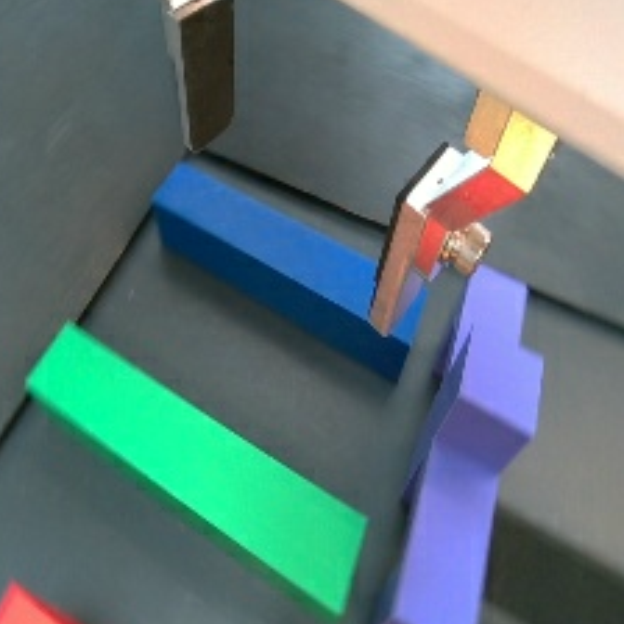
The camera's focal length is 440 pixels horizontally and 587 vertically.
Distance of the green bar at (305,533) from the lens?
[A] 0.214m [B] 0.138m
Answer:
A
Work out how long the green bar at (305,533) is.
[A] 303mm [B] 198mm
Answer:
B
